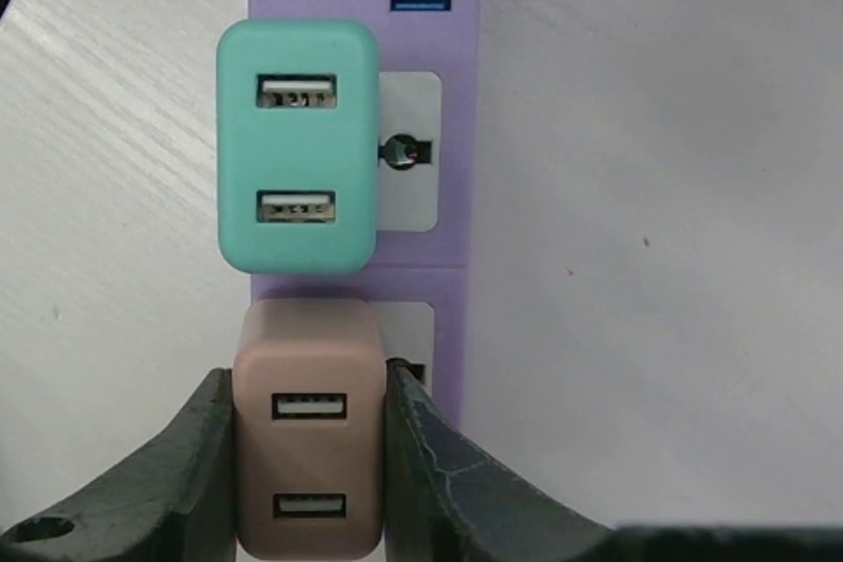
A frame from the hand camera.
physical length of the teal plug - 3.9cm
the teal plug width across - 2.5cm
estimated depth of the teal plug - 11.7cm
